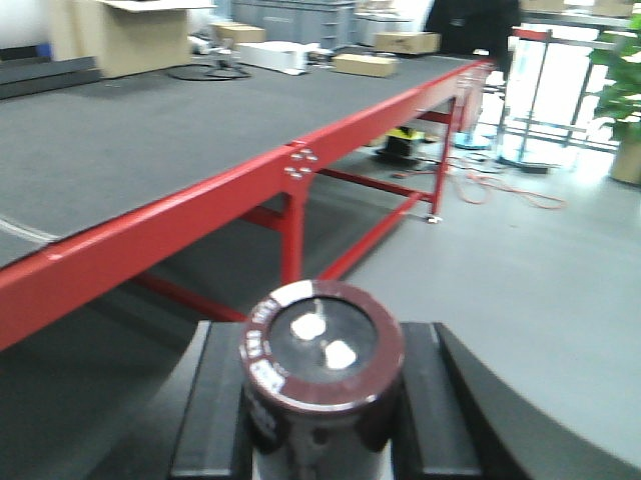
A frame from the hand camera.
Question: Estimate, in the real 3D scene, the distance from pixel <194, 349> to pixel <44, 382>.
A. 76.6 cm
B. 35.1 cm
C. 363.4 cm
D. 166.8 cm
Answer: D

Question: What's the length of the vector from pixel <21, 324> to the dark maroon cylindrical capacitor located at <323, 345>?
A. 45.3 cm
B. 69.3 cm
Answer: B

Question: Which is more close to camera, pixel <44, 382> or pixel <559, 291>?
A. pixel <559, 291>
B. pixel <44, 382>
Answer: B

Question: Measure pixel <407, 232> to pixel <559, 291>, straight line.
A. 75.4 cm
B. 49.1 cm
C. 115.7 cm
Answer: A

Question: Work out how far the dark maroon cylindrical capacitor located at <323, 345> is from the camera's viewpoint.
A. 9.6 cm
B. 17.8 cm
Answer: A

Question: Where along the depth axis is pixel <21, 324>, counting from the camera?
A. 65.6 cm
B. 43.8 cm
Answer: A

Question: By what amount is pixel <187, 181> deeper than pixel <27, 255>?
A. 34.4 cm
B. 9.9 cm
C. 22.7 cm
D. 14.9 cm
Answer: C

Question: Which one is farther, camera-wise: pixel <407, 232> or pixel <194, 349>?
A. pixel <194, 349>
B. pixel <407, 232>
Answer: B

